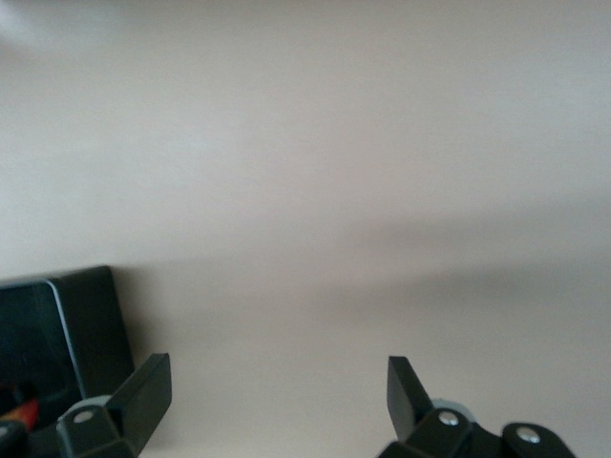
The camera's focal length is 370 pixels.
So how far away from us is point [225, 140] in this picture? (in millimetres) approximately 436 mm
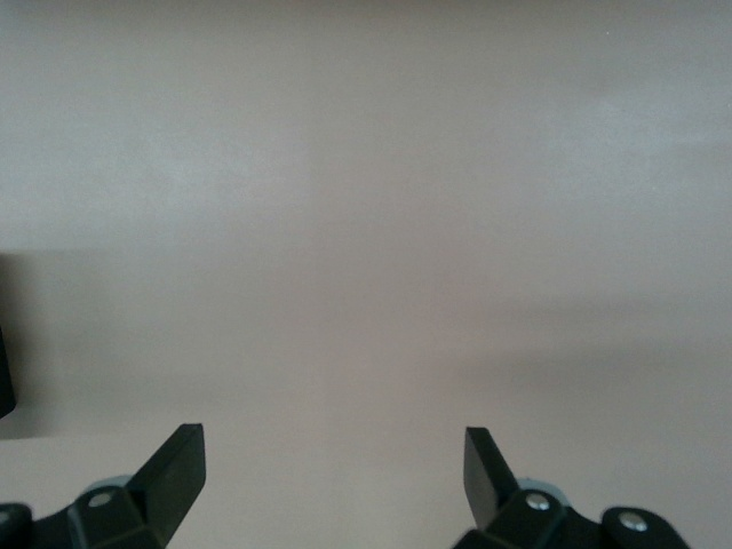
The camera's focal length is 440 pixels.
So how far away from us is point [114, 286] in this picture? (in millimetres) approximately 579 mm
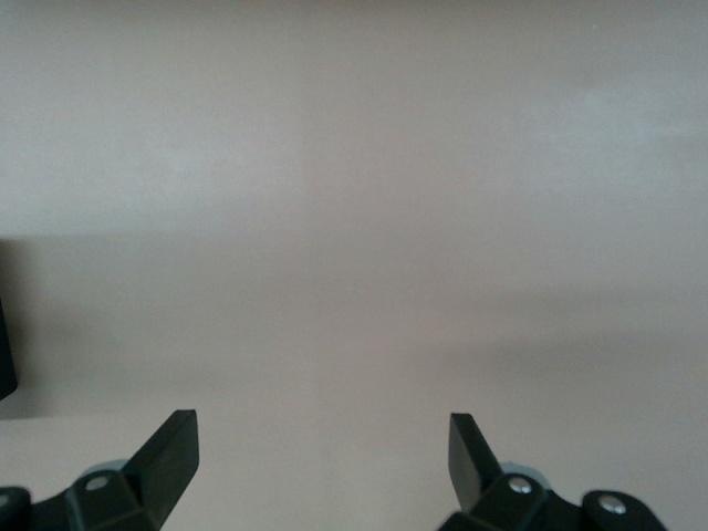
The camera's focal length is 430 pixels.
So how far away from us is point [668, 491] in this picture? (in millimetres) approximately 599 mm
